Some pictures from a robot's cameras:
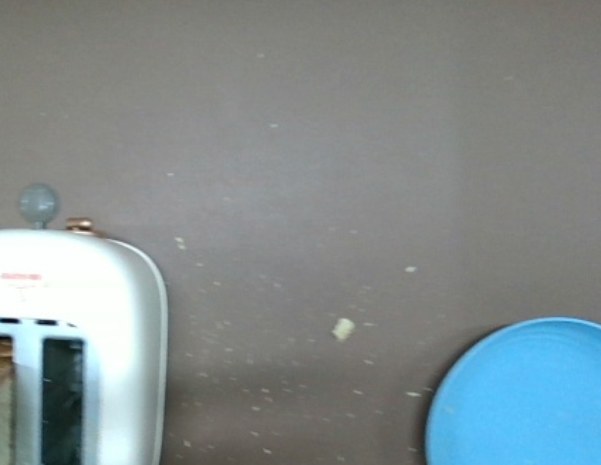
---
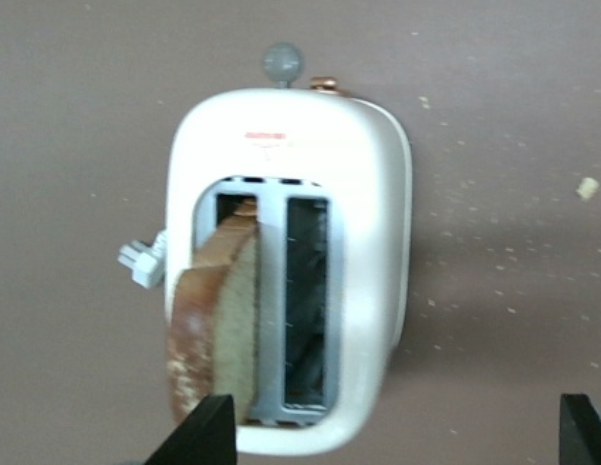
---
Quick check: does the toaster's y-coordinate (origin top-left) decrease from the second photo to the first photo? no
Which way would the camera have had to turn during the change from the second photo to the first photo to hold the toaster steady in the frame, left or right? left
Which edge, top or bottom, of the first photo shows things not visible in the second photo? top
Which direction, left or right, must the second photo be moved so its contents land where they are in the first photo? left
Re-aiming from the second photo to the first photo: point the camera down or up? up
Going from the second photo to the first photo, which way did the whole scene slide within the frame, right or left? left
